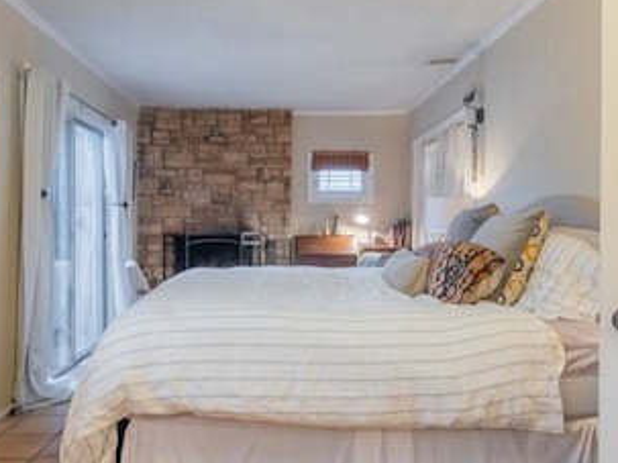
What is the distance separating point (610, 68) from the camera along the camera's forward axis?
1.33 metres

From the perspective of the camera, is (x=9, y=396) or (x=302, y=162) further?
(x=302, y=162)

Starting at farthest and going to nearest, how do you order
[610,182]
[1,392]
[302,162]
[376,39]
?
[302,162]
[376,39]
[1,392]
[610,182]

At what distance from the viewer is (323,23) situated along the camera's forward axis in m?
3.40

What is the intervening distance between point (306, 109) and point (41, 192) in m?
3.45

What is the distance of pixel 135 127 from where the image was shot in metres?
5.94

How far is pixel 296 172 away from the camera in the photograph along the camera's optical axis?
6.25 m

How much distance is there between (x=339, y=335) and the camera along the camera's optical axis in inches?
74.7

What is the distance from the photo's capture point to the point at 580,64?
257 centimetres

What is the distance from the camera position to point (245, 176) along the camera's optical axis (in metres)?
6.15

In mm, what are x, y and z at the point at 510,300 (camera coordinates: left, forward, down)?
(-807, 2205, 278)

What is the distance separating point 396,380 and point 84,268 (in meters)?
3.36

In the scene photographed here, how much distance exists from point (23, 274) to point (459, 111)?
3.31 m

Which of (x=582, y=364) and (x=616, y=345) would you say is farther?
(x=582, y=364)

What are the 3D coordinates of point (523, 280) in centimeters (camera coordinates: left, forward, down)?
(-87, 224, 20)

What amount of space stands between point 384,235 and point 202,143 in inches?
90.0

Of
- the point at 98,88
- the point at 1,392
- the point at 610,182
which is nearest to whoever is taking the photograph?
the point at 610,182

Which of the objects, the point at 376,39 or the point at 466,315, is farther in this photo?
the point at 376,39

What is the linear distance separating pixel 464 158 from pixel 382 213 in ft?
6.94

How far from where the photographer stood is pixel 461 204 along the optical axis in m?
3.73

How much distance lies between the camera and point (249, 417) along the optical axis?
185 centimetres

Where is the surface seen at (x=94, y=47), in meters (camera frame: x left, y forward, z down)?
(1.56, 3.93, -1.33)

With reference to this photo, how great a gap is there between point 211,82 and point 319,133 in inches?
66.4
